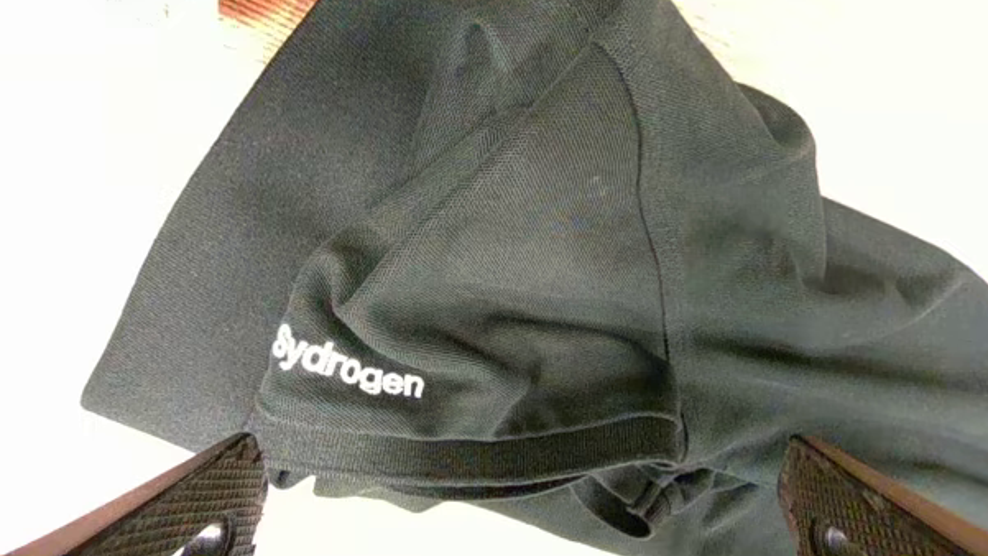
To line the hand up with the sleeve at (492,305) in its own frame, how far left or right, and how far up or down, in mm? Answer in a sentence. To center the sleeve at (492,305) on the tool axis, the gripper moves 12 mm to the left and 23 mm down.
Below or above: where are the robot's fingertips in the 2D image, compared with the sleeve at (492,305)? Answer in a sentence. The robot's fingertips appear below the sleeve at (492,305) in the 2D image.
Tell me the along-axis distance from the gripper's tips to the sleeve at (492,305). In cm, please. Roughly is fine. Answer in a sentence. Ignoring sideways offset, the sleeve at (492,305) is ahead of the fingertips along the gripper's pointing direction by 10 cm.
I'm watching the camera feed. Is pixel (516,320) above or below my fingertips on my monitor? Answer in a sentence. In the frame, pixel (516,320) is above the fingertips.
